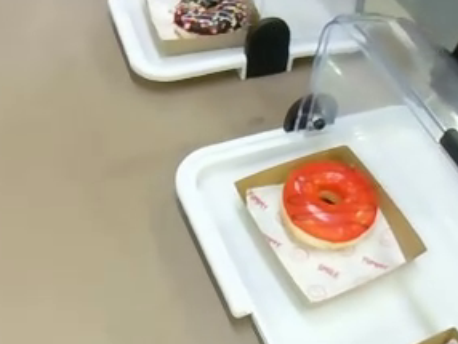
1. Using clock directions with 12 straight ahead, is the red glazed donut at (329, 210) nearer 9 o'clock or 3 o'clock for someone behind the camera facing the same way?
3 o'clock
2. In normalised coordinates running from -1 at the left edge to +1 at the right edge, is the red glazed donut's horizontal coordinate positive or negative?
Positive
